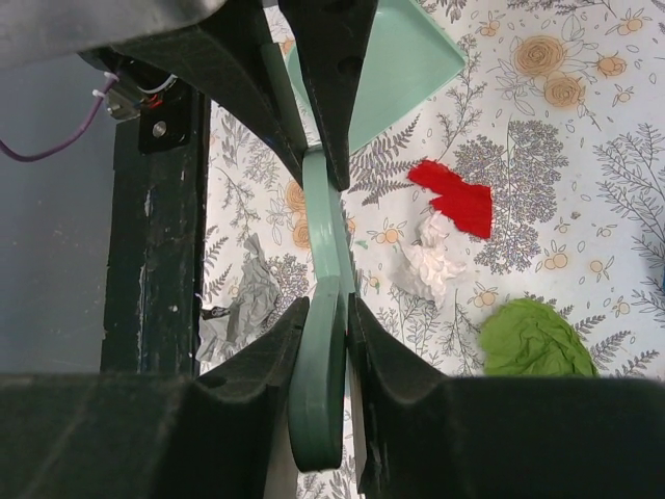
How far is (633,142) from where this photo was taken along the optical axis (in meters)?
0.307

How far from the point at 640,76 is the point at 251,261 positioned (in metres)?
0.358

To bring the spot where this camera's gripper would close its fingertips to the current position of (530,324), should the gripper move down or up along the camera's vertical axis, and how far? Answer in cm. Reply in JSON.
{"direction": "down", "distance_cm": 3.1}

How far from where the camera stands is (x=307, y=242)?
385 millimetres

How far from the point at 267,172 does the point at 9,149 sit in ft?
1.362

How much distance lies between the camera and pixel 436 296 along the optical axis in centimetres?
31.5

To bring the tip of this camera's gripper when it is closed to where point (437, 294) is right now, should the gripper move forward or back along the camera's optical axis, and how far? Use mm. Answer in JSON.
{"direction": "forward", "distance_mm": 168}

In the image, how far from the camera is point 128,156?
0.495 metres

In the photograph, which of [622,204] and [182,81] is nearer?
[622,204]

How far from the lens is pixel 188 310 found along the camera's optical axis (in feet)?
1.371

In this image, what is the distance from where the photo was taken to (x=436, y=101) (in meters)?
0.370

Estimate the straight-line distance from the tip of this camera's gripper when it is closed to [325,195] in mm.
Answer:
43

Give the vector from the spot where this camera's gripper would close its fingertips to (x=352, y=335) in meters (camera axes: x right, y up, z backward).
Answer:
(0.007, -0.004, 0.031)

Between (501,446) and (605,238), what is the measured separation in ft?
1.082

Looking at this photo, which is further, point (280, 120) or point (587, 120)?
point (587, 120)

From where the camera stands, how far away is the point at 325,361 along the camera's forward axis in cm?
9.5

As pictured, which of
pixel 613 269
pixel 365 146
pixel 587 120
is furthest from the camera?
pixel 365 146

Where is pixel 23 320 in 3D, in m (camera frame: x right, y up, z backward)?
(-0.382, -0.082, -0.498)

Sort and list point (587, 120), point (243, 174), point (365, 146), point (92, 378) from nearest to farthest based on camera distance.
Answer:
point (92, 378) → point (587, 120) → point (365, 146) → point (243, 174)

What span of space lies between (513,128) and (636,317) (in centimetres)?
17.2

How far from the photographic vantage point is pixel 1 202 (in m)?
0.565

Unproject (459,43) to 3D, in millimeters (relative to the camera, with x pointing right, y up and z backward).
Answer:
(117, 195, -374)

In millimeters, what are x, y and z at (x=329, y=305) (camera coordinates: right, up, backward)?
(-1, -16, -125)

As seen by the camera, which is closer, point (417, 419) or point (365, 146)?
point (417, 419)

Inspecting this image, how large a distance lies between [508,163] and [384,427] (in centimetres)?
32.4

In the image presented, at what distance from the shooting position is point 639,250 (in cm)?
29.1

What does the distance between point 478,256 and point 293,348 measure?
0.865 feet
